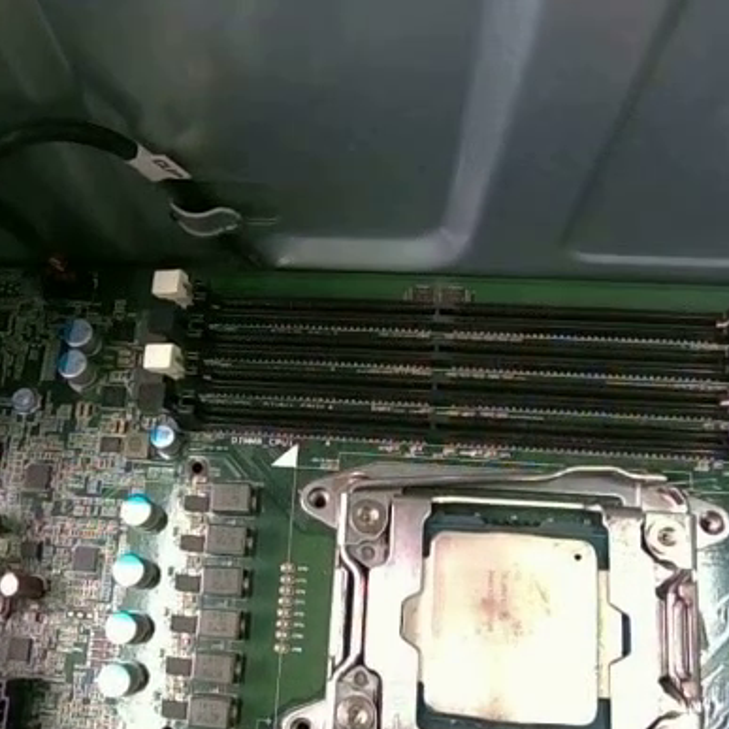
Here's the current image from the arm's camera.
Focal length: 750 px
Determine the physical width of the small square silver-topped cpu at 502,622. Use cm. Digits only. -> 4.3
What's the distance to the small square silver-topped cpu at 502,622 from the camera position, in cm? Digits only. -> 17.0
